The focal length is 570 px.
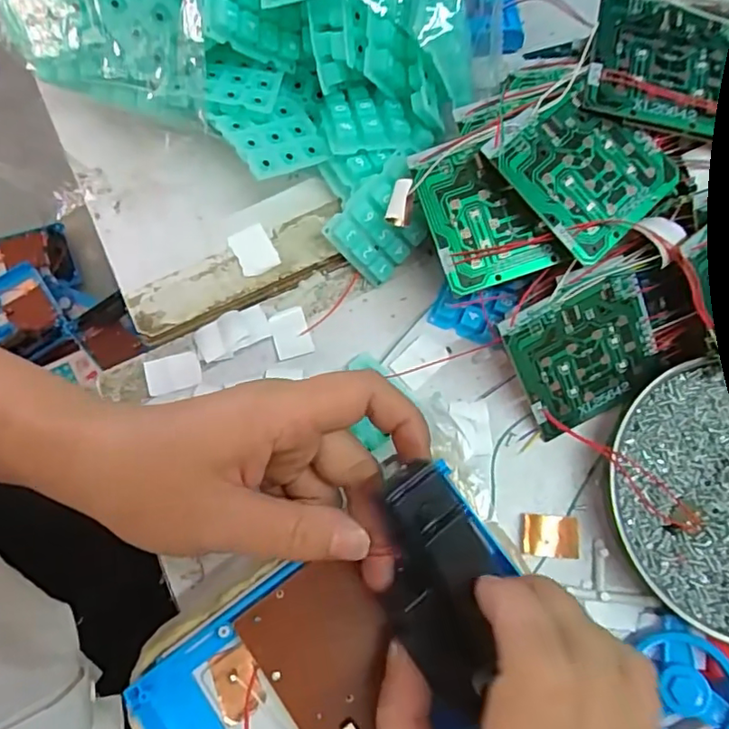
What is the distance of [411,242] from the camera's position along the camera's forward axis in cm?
31.2

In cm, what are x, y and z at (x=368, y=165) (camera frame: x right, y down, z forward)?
(0.2, -10.6, 30.3)

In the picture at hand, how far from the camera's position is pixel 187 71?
0.290m

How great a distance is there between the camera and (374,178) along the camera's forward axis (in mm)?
294

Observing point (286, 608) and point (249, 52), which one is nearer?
point (286, 608)

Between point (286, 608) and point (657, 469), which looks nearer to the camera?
point (286, 608)

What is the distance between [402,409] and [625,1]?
0.233 meters

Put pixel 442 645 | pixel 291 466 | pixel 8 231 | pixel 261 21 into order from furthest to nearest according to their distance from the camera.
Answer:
pixel 8 231 > pixel 261 21 > pixel 291 466 > pixel 442 645

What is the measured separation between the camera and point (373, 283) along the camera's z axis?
0.320 meters

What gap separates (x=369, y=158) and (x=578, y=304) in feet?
0.435

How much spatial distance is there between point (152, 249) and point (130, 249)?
0.012 metres

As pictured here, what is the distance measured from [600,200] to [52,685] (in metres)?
0.317

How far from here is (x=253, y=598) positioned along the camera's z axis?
0.245 meters

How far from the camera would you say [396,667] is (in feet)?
0.691

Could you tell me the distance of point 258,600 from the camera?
0.801 feet

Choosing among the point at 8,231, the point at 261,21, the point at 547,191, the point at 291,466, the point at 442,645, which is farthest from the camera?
the point at 8,231

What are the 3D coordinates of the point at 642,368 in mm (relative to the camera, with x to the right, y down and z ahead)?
(146, 2, 296)

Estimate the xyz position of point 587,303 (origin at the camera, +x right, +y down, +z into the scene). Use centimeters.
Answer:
(10.9, -3.0, 27.7)

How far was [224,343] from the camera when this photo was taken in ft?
1.019

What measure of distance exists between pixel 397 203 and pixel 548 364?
4.36 inches

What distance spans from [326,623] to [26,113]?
0.914 meters

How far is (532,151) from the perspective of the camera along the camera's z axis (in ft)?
0.855

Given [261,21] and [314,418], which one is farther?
[261,21]
